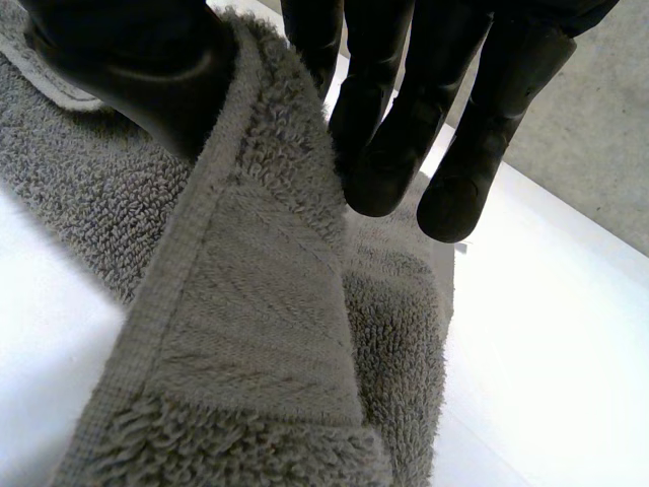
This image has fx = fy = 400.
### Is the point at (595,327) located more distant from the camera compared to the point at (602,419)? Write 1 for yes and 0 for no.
1

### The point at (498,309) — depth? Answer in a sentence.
The camera sees the point at (498,309) at a depth of 31.8 cm.

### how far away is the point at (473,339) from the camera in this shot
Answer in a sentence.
Judging by eye, the point at (473,339) is 28.8 cm from the camera.

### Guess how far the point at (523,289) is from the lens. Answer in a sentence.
From the viewpoint of this photo, the point at (523,289) is 35.0 cm away.

